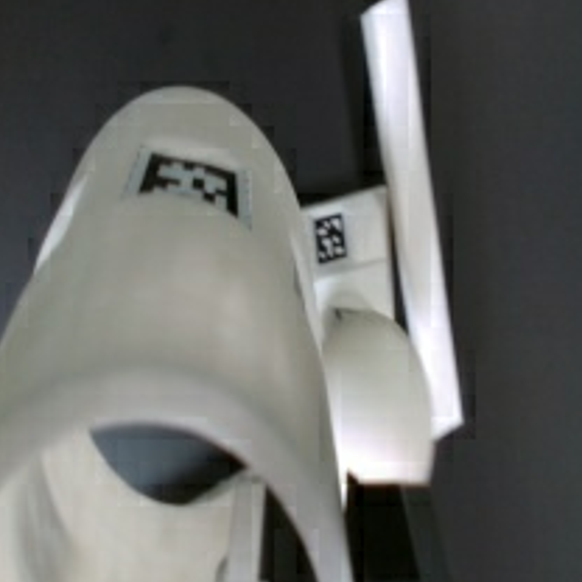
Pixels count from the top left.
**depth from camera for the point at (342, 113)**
~30.1 centimetres

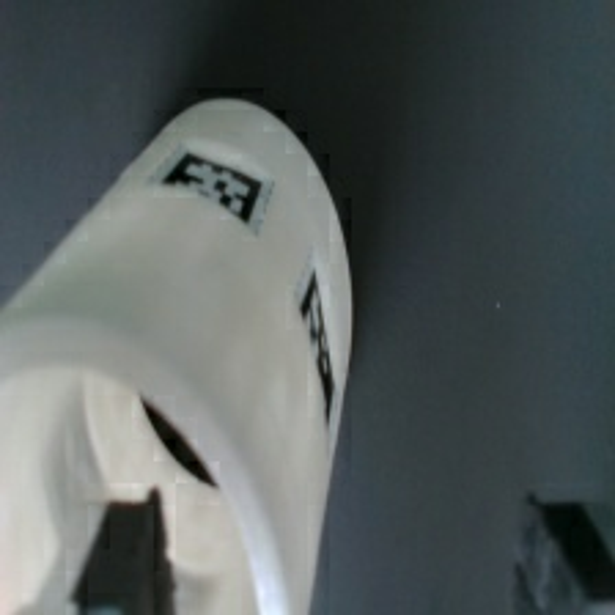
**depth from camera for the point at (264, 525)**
~6.3 centimetres

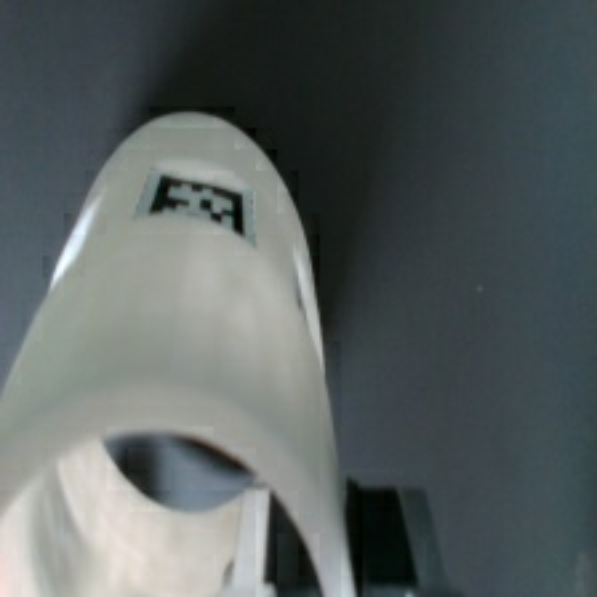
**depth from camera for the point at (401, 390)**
~16.6 centimetres

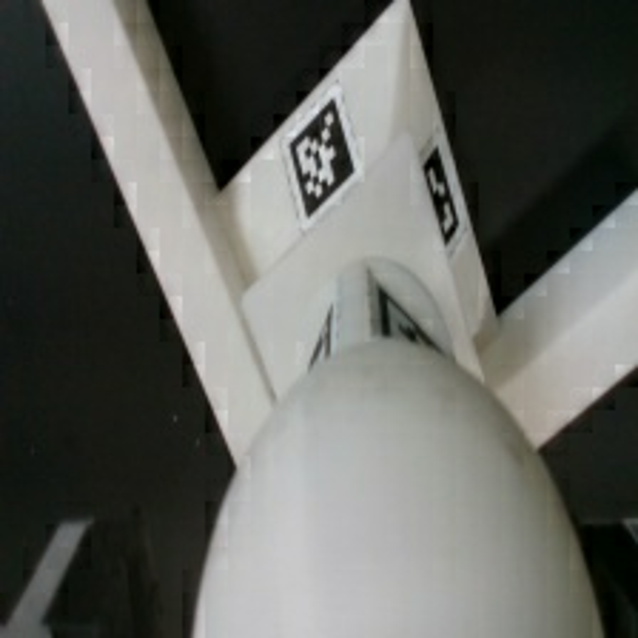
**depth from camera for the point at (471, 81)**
~17.8 centimetres

